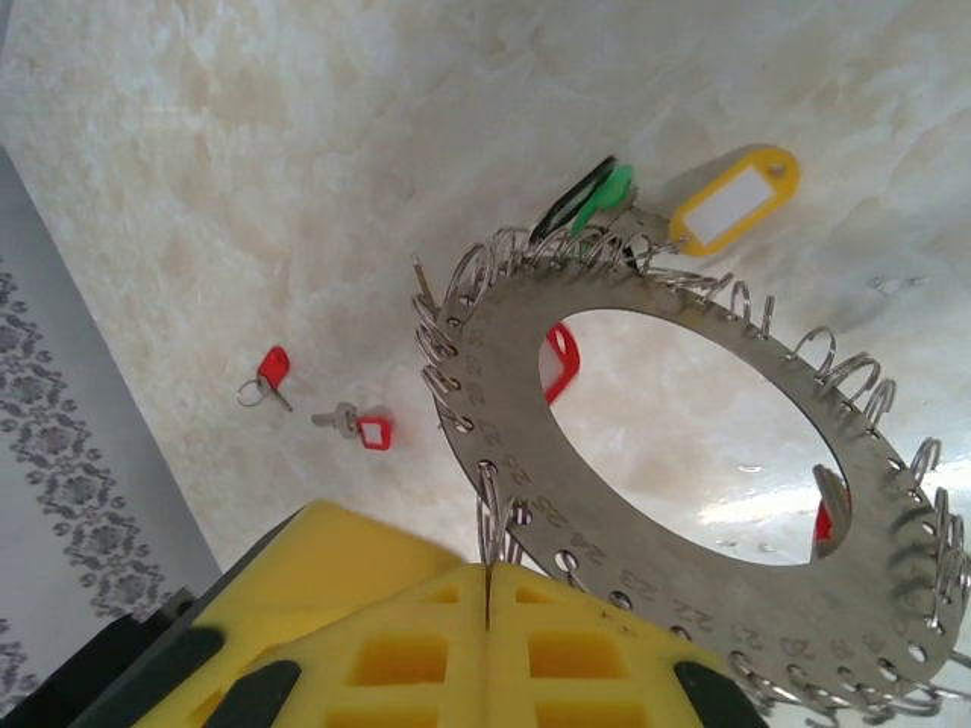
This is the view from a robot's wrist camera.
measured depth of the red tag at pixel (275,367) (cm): 44.8
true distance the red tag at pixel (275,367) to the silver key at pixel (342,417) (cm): 7.5
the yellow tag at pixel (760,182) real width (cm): 2.3
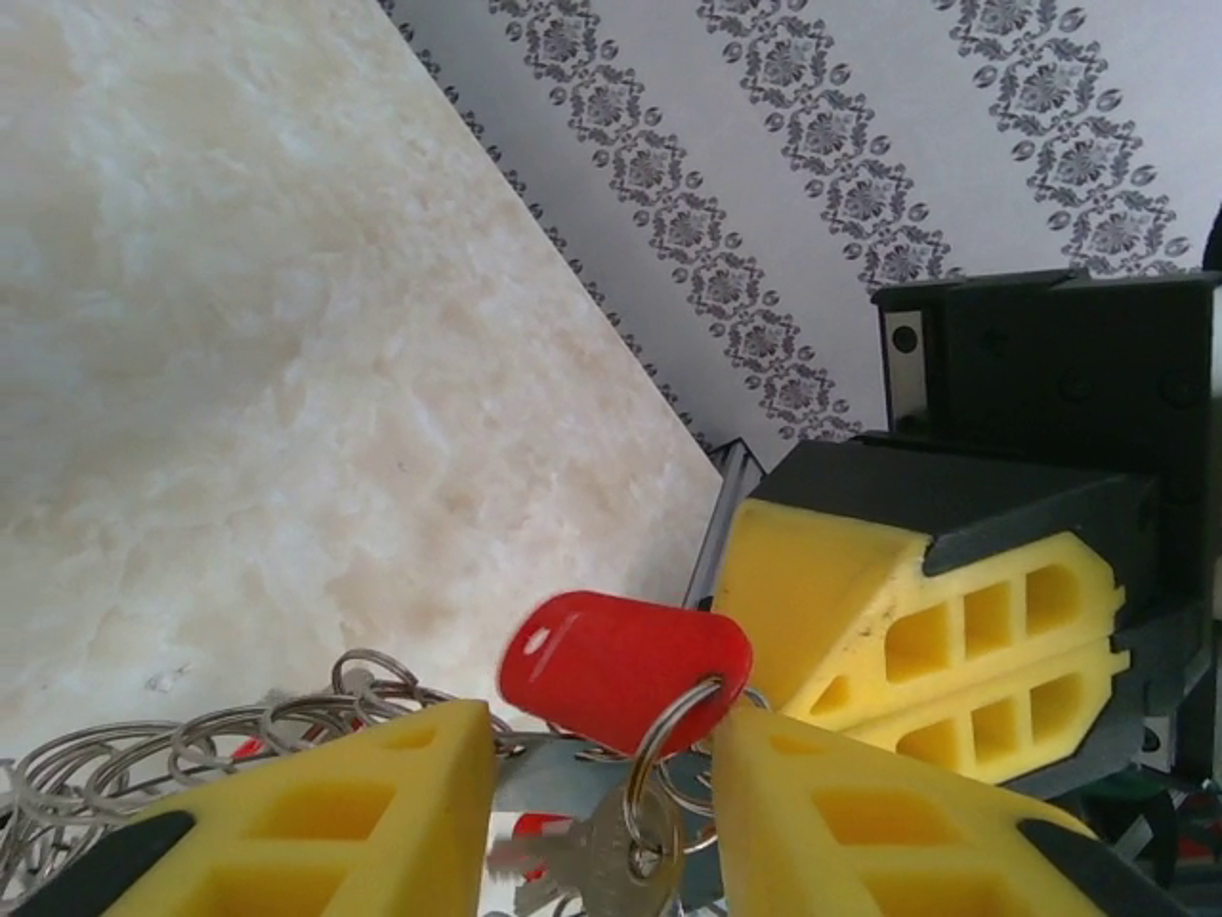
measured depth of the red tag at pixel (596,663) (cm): 10.1
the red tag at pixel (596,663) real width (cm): 2.0
